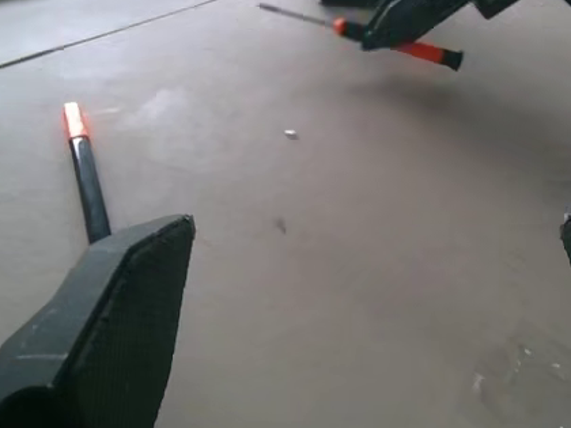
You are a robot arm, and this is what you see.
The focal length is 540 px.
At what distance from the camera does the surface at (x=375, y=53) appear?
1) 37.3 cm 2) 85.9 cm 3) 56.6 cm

1

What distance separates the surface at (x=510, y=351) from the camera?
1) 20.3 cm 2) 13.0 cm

1

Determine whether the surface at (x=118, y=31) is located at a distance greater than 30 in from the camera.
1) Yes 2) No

2

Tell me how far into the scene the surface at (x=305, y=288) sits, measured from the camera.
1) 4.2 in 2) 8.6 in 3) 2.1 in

2

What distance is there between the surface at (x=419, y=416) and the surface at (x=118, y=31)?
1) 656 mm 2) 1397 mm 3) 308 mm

3

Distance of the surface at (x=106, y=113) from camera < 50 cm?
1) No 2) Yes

2

